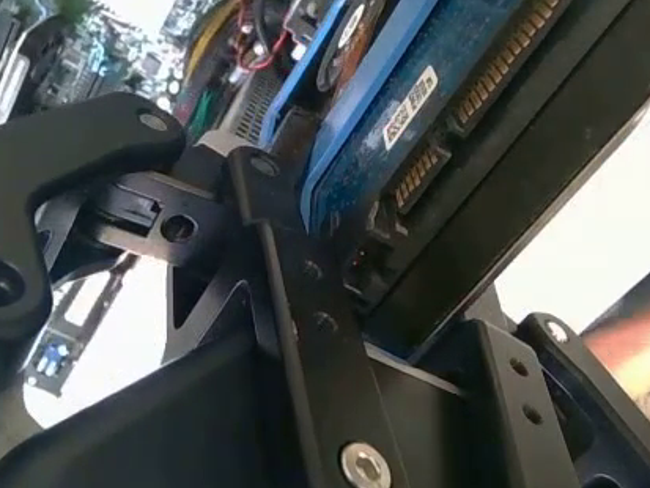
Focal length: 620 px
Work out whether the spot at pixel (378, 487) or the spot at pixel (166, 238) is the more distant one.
The spot at pixel (166, 238)
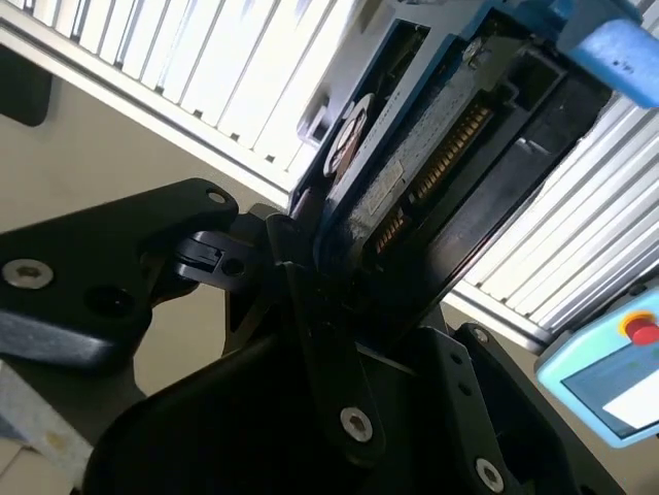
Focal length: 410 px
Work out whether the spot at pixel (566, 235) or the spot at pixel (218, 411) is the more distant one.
The spot at pixel (566, 235)
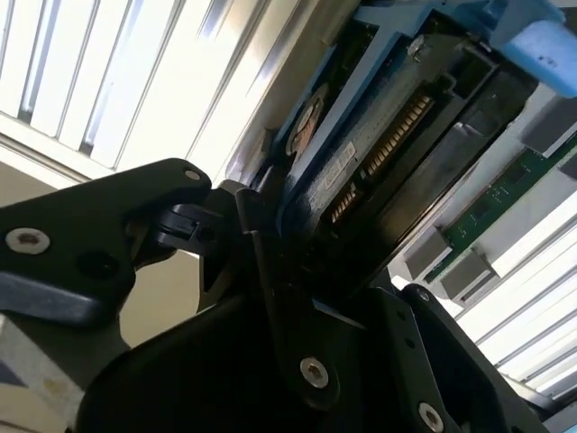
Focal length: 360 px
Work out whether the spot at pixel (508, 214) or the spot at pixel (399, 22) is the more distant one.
The spot at pixel (508, 214)
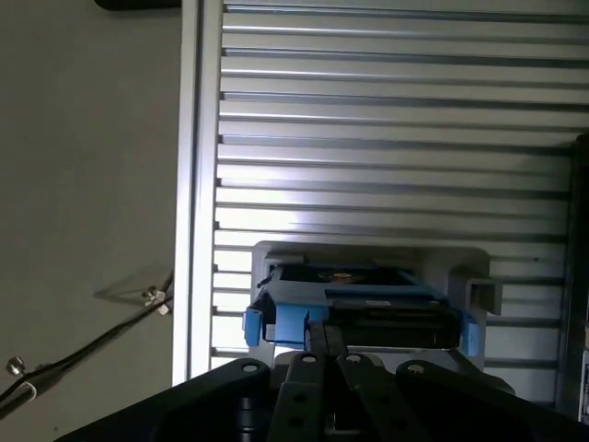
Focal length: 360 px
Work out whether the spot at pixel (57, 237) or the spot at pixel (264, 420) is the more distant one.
The spot at pixel (57, 237)
